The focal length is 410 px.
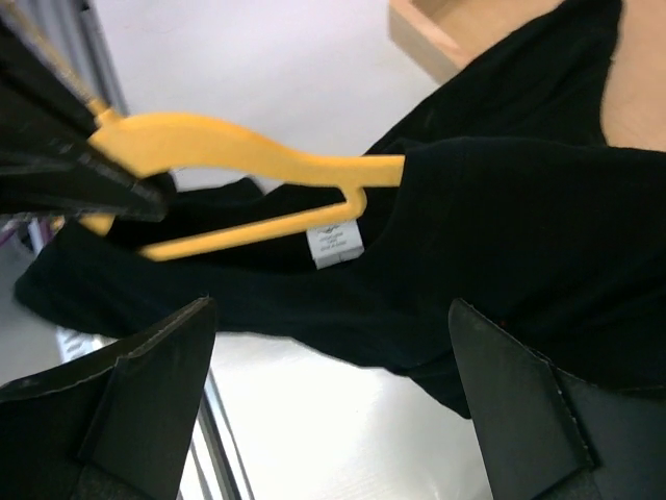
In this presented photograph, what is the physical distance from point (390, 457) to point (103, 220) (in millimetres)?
329

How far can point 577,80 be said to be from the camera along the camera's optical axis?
337 millimetres

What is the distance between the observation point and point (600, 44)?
13.76 inches

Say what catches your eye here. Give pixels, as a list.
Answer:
- small white label [335, 243]

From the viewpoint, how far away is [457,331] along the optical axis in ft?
0.465

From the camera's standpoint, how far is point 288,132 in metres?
0.456

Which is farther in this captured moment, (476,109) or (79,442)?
(476,109)

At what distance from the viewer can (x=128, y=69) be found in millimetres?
506

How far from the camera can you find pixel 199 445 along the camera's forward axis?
1.362 ft

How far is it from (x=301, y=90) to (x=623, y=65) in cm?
33.5

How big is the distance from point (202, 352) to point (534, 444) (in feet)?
0.318

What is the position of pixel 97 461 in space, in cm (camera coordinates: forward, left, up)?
(7.4, 4.4, -3.8)

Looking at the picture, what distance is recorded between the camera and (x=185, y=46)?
19.62 inches

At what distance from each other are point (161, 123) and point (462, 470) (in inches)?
14.99

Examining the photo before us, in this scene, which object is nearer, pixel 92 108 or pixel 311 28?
pixel 92 108

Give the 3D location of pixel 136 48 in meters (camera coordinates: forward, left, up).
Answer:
(0.510, 0.253, 0.260)

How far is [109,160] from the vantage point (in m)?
0.159

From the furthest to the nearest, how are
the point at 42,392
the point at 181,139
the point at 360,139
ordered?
1. the point at 360,139
2. the point at 181,139
3. the point at 42,392
